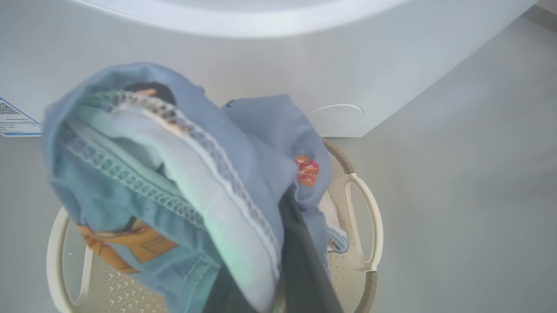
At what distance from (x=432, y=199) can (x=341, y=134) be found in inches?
9.70

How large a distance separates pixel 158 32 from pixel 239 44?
0.070 m

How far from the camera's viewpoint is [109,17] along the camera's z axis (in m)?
0.160

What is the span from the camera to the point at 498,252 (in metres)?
0.447

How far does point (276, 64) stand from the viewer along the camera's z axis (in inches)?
9.09

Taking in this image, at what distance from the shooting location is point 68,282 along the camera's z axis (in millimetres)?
176

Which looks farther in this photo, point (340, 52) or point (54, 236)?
point (340, 52)

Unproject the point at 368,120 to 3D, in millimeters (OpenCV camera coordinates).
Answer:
(166, -88, 392)

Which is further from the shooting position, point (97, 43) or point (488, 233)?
point (488, 233)

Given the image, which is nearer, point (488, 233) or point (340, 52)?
point (340, 52)

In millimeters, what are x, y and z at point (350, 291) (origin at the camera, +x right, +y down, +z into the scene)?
(81, 137, 238)

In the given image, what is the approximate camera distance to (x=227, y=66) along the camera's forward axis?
223mm

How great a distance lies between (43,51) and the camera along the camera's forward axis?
0.171 metres

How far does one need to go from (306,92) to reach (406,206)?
32.6cm

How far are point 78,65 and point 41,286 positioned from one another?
291mm

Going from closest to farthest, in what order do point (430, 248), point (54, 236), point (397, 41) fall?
point (54, 236), point (397, 41), point (430, 248)

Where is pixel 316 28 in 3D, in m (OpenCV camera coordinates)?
(0.036, -0.130, 0.195)

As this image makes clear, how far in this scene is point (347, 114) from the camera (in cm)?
35.7

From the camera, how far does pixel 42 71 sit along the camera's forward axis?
19.0cm

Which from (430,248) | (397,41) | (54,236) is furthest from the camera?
(430,248)

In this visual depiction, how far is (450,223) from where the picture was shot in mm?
447

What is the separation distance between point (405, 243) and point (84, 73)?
0.537m

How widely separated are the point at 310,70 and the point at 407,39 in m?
0.106
